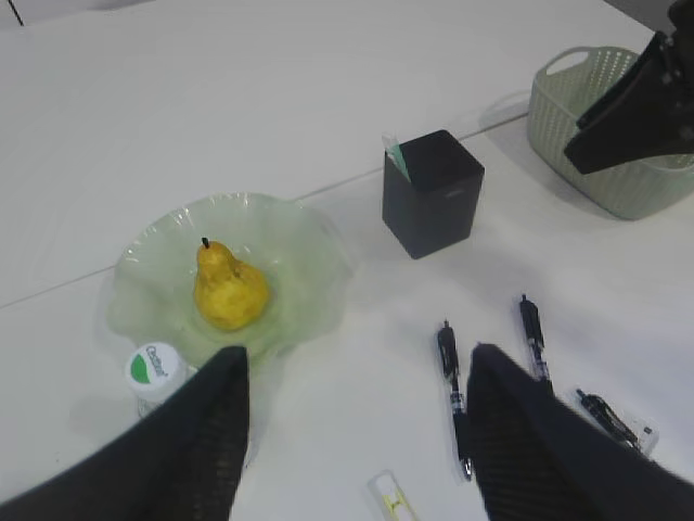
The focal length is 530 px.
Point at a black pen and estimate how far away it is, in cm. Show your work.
Location: (447, 339)
Endpoints: (443, 326), (471, 478)
Apparent span = √((471 - 443)² + (478 - 326)²) = 155 px
Physical span ≈ 13.5 cm
Distance = focal length × physical span / apparent span = 530 × 13.5 / 155 = 46.2 cm
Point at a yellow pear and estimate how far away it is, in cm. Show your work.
Location: (232, 292)
Endpoints: (197, 269), (259, 315)
Apparent span = √((259 - 197)² + (315 - 269)²) = 77 px
Physical span ≈ 7.1 cm
Distance = focal length × physical span / apparent span = 530 × 7.1 / 77 = 48.9 cm
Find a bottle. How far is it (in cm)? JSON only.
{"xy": [155, 369], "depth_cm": 31.1}
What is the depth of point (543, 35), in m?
0.847
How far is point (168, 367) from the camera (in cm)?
31.1
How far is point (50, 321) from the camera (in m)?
0.542
